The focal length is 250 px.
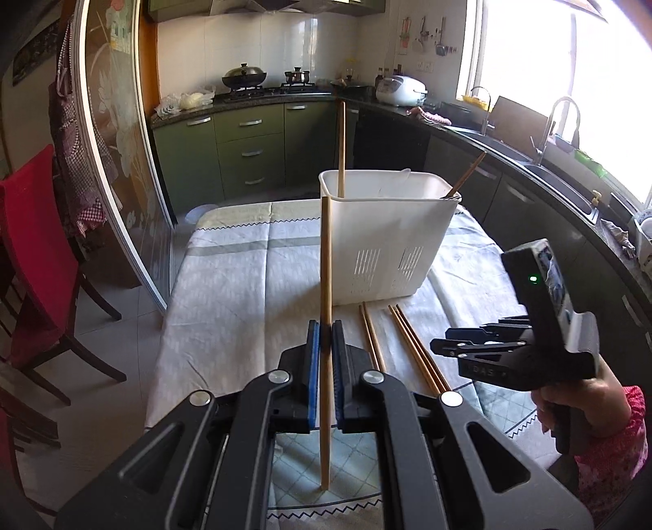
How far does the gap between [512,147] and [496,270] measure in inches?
43.51

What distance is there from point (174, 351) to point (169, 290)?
105.0 cm

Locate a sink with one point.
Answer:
(558, 185)

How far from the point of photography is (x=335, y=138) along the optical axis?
1714 millimetres

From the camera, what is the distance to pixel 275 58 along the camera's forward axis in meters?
1.494

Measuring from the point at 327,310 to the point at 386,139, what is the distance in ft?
4.467

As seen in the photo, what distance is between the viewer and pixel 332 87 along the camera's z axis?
1.636 meters

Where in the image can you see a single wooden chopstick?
(325,260)

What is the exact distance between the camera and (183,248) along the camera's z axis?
143.2cm

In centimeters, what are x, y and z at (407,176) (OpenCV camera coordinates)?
(9.5, -10.3, 26.2)

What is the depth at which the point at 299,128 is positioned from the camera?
61.02 inches

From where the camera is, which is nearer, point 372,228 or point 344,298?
point 372,228

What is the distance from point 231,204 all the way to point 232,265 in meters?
1.541

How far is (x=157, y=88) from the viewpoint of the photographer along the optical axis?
1.214 metres

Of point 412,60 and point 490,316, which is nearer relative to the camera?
point 490,316

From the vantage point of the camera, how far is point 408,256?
27.1 centimetres

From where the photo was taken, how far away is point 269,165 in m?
1.661

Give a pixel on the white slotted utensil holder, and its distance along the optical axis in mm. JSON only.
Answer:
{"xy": [387, 240], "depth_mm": 248}

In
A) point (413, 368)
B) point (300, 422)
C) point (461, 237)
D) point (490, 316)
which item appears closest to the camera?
point (300, 422)

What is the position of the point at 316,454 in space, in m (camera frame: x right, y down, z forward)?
(-0.007, 0.177, 0.189)
